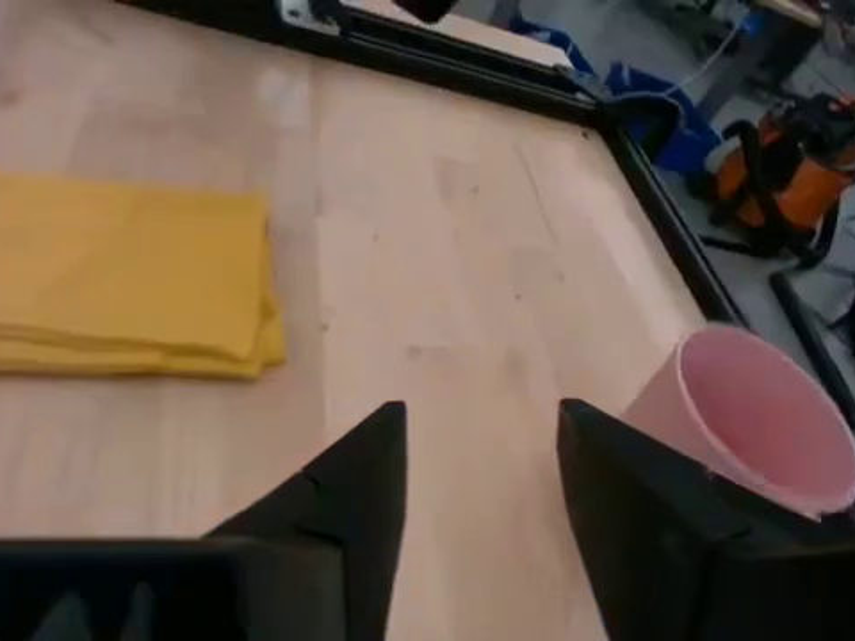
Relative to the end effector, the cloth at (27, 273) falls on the left.
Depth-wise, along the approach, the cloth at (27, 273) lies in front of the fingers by 153 mm.
